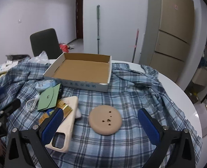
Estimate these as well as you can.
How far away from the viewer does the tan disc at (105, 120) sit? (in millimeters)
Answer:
~194 mm.
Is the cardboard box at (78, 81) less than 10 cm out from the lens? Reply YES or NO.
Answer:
NO.
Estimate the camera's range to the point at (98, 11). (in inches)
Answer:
~36.5 in.
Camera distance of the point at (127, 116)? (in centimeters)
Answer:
~21.7 cm.
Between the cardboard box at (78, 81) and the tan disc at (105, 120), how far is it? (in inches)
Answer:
~5.4 in.
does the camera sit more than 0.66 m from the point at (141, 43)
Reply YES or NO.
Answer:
YES.
